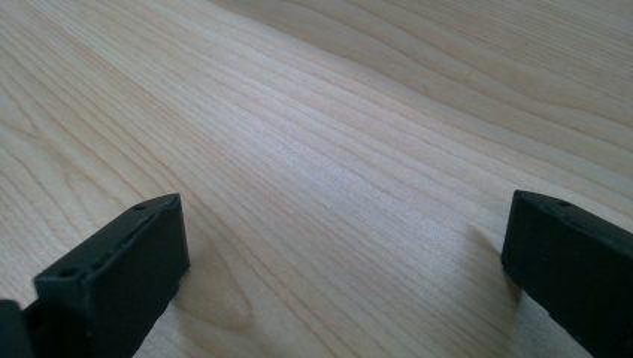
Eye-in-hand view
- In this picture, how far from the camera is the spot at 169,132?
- 0.115 meters.
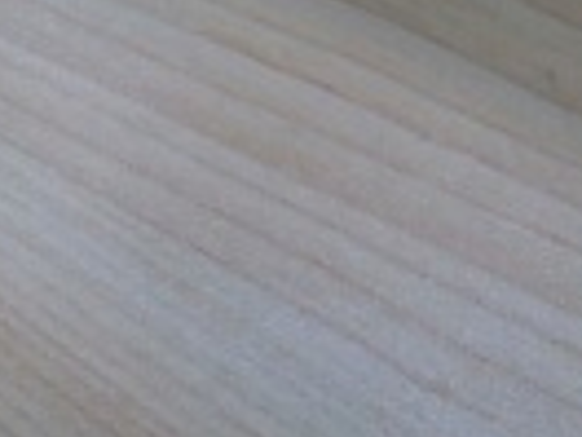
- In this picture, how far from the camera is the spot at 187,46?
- 0.130 meters.
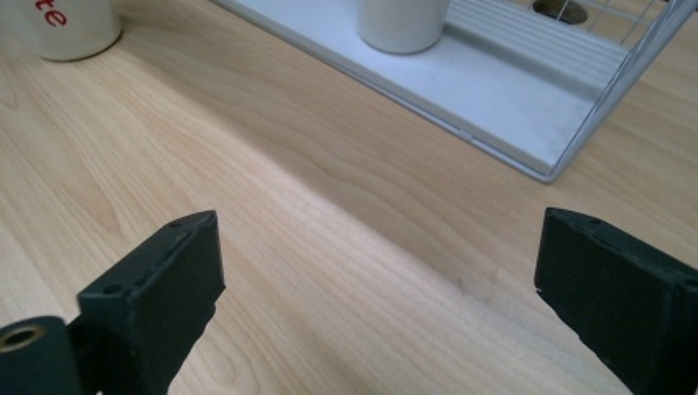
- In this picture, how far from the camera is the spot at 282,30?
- 0.286 meters.
